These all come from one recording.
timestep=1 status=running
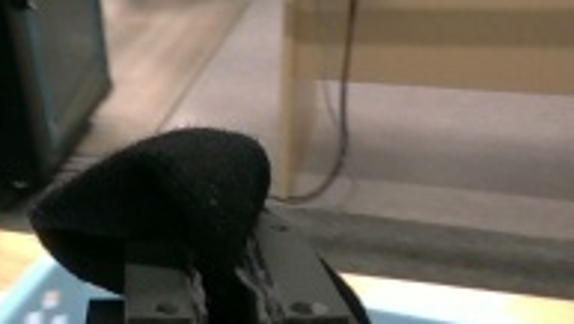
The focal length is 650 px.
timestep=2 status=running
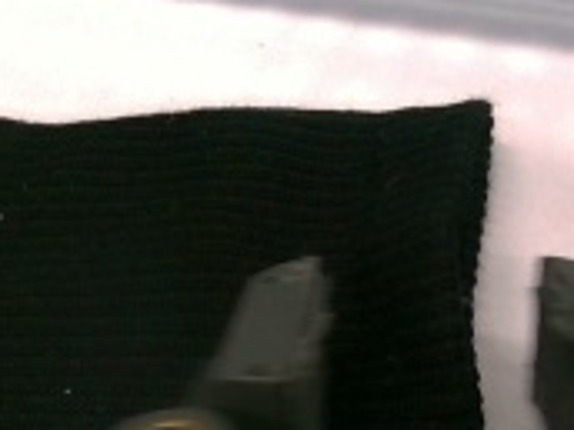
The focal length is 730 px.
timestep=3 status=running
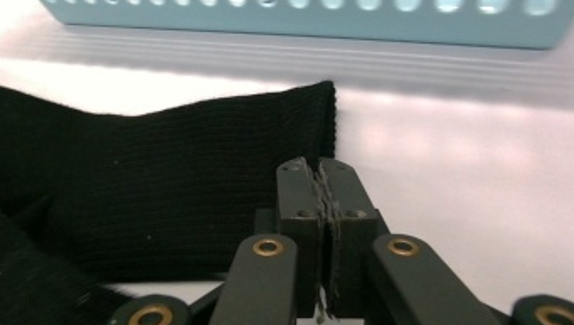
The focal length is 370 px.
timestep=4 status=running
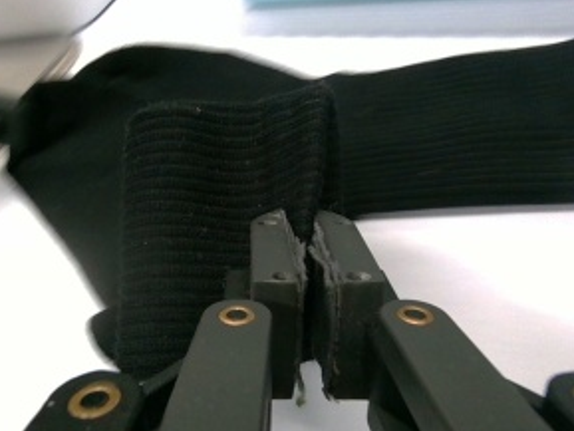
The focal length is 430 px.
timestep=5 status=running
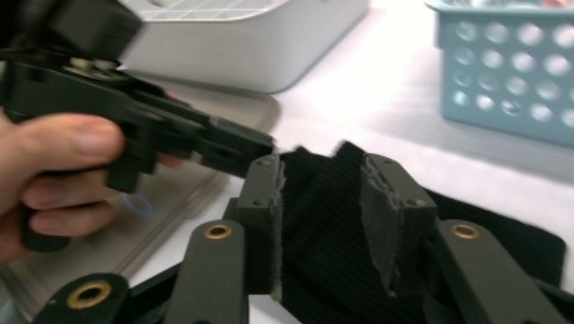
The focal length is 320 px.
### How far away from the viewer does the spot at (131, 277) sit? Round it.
0.2 m

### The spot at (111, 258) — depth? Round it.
0.2 m

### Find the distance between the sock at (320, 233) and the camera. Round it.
0.2 m

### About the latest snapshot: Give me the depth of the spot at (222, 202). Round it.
0.2 m

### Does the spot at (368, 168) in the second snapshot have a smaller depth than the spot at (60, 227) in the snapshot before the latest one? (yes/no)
yes

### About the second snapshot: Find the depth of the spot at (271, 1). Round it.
0.2 m

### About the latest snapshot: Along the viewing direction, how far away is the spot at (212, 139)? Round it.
0.2 m

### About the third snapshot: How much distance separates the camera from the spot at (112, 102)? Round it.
0.2 m

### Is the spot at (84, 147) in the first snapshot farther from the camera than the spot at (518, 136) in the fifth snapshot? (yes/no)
yes

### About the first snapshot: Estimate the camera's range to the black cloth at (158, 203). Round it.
0.1 m

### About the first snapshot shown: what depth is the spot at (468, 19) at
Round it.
1.4 m

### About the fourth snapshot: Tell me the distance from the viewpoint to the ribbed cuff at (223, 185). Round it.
0.1 m

